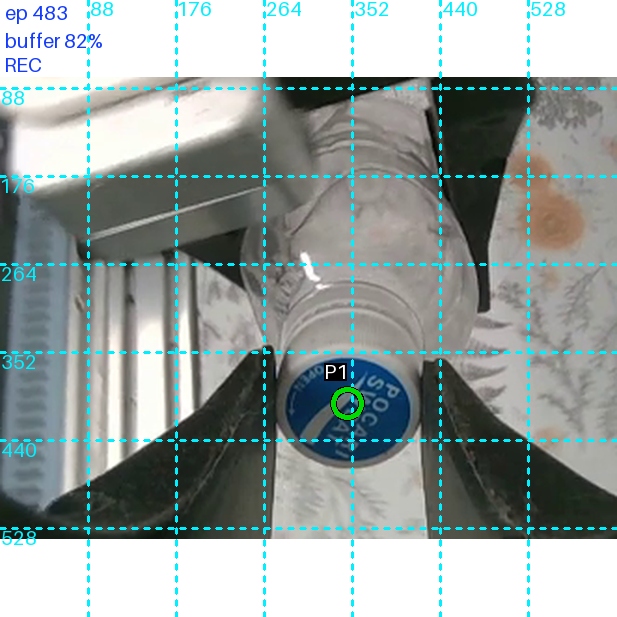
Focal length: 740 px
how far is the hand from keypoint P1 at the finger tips ~0.036 meters
